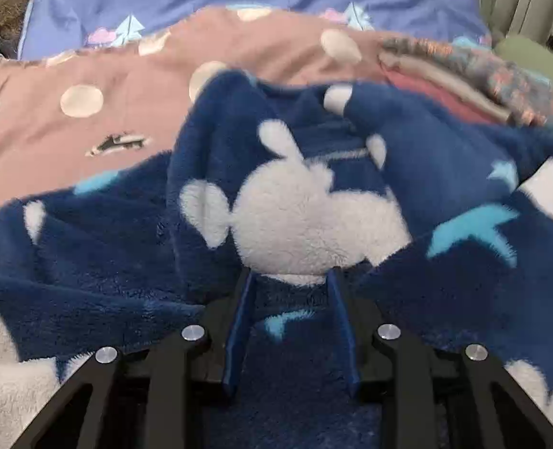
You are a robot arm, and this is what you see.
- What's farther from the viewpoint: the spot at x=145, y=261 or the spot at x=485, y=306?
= spot at x=145, y=261
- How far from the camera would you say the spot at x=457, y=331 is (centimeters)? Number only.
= 8.0
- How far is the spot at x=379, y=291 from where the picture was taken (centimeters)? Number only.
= 9.6
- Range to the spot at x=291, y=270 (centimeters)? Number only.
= 11.2
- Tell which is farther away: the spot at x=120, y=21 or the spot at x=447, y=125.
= spot at x=120, y=21
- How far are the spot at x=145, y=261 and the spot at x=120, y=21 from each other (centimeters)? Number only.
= 76.0
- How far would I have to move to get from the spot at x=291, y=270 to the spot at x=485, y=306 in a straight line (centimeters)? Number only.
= 7.5
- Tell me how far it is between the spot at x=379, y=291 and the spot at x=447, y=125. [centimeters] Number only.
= 12.6
